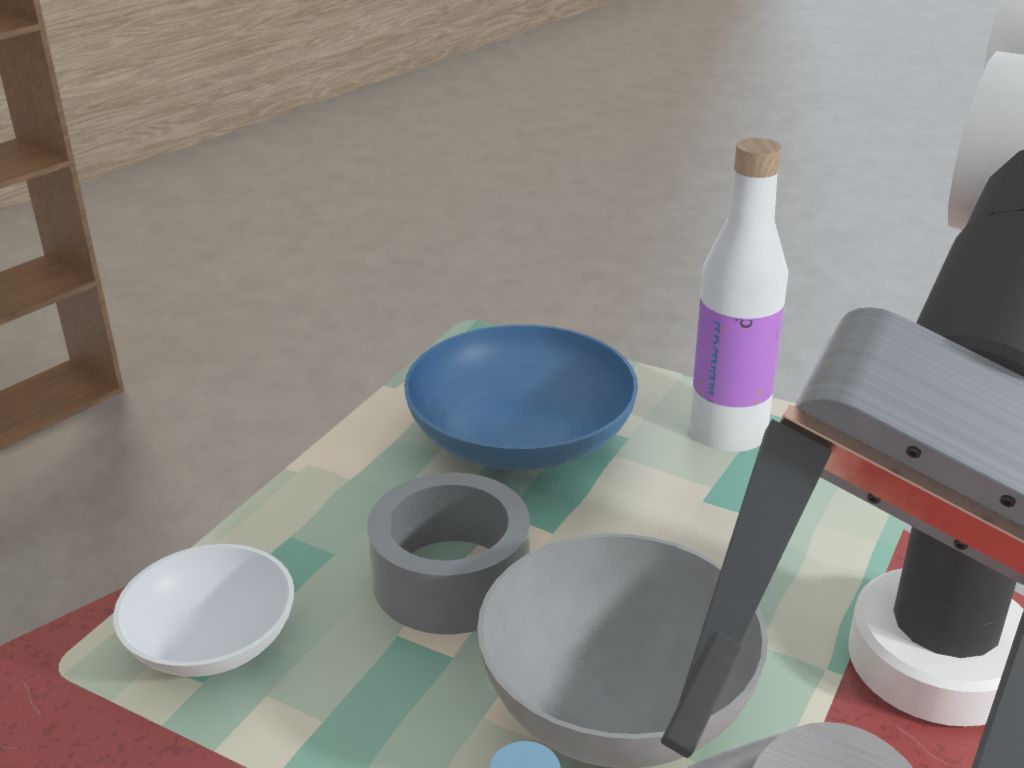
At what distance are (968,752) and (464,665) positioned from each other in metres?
0.287

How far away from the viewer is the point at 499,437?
35.39 inches

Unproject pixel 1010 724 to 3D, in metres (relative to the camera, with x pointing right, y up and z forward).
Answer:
(0.156, -0.106, 0.367)

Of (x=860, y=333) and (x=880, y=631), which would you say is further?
(x=880, y=631)

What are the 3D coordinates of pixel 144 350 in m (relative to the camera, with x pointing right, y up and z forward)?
(-0.721, 0.066, 2.305)

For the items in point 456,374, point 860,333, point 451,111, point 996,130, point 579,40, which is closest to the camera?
point 860,333

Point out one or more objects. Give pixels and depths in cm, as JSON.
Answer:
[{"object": "bowl", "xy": [204, 609], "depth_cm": 74.1}]

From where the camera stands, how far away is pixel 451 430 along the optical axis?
901 millimetres

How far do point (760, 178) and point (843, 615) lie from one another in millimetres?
290

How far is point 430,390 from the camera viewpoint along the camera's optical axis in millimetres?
919

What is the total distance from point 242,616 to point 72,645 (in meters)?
0.103

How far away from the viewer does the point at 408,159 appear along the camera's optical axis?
124.11 inches

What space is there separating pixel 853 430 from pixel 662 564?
314 millimetres

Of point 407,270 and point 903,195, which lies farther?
point 903,195

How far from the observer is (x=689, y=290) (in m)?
2.500

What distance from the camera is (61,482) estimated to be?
1.942m

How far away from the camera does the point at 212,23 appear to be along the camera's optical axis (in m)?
3.173

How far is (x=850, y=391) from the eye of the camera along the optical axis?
40.1cm
